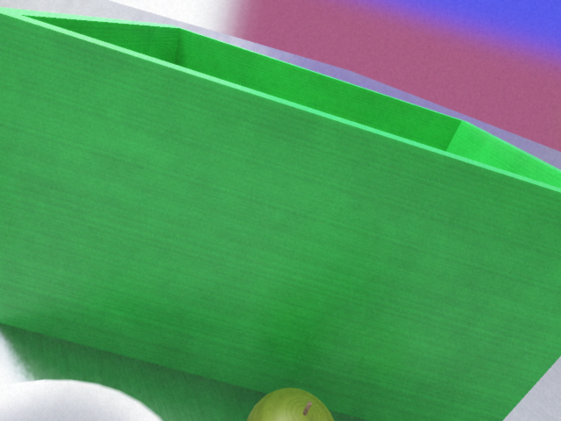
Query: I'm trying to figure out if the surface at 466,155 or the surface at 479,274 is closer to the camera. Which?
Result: The surface at 479,274.
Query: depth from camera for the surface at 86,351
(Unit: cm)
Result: 27.7 cm.
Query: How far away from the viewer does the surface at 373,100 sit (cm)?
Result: 46.3 cm.
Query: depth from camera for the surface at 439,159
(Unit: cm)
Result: 20.0 cm.
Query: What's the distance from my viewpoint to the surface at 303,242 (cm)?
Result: 22.9 cm.
